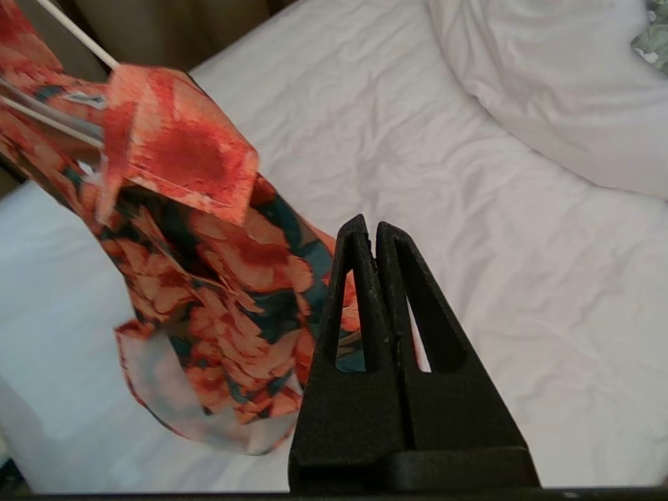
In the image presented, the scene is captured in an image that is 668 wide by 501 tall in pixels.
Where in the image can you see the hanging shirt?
(198, 278)

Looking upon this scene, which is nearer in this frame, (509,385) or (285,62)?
(509,385)

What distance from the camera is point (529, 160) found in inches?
35.22

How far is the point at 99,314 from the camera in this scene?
0.773 metres

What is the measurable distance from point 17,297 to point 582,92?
107.4 cm

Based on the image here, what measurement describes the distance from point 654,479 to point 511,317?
0.297 metres

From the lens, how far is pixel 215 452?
67.1 cm

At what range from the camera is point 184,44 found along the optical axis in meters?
1.585

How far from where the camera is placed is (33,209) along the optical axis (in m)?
0.871

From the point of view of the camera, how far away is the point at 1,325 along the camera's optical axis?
0.773 m

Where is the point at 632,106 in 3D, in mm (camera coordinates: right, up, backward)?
(512, 247, -749)

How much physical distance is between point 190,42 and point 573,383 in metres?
1.623

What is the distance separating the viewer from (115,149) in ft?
0.659

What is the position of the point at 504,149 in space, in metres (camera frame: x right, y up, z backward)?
(0.351, 0.207, -0.909)

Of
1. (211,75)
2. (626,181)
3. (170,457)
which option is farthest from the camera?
(211,75)

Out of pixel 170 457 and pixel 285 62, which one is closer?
pixel 170 457

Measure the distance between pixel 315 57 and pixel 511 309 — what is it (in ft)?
2.318

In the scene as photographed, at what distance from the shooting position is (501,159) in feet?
2.943
